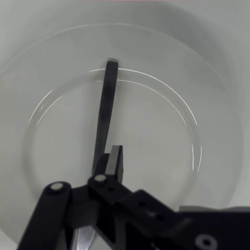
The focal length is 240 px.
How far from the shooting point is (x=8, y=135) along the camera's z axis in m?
0.229

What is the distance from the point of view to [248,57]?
9.21 inches

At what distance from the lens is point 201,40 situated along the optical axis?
0.228 m

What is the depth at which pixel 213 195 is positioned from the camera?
9.87 inches

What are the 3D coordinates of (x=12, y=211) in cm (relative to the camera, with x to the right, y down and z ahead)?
(-11.4, 8.8, 24.9)

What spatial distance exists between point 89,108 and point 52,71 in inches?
1.85

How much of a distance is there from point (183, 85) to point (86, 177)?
0.447ft

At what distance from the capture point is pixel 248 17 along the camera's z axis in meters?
0.224

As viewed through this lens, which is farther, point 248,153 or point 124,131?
point 248,153

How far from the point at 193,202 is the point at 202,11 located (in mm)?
197

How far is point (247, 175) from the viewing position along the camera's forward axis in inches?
10.58

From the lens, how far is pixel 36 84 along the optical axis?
217 millimetres

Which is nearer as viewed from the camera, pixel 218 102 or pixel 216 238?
pixel 216 238

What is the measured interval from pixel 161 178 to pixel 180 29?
153 mm

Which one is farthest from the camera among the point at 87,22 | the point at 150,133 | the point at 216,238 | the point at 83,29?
the point at 150,133

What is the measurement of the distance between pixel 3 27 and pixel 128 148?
161 millimetres

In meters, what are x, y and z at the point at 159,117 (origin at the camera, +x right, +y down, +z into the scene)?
(0.035, -0.008, 0.238)

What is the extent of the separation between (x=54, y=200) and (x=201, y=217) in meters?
0.059

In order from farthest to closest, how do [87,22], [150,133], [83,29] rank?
[150,133]
[87,22]
[83,29]

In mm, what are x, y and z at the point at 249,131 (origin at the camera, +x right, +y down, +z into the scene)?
(138, 7, 255)

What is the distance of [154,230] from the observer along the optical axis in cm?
7.6

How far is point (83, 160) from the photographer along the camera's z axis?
24.7 centimetres

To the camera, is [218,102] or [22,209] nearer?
[218,102]
